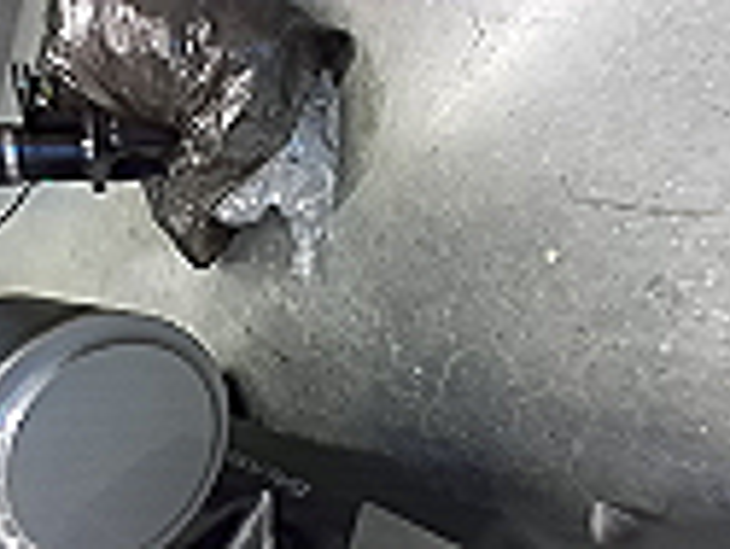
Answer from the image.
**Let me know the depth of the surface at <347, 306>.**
That's 54.1 cm.

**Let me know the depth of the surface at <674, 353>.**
That's 34.5 cm.

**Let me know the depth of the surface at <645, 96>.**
That's 33.7 cm.

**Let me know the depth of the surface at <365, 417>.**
That's 54.8 cm.

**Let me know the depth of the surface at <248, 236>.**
That's 63.8 cm.

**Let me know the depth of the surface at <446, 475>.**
That's 48.7 cm.

